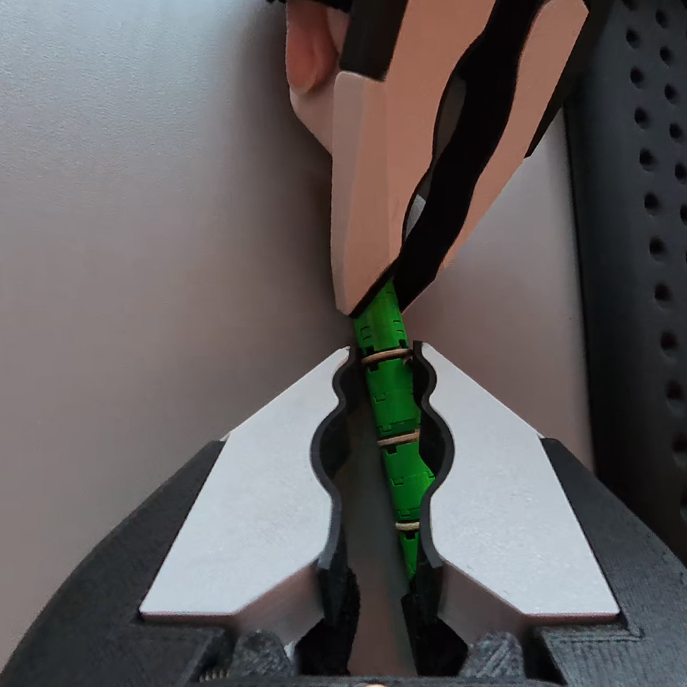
Input: Along the viewing direction, how far away is the green lego stalk at <390, 413>? No need to be exact.
Output: 139 mm
Input: When you look at this photo, can you tell me which of the two, the point at <517, 499> or the desk at <105, 257>, is positioned farther away from the camera that took it?
Output: the desk at <105, 257>
Input: Camera distance of the point at <123, 161>? No need to be exact.
Output: 149 mm
Input: checking depth order, the point at <635, 448> or the point at <213, 377> nearer the camera?
Output: the point at <213, 377>
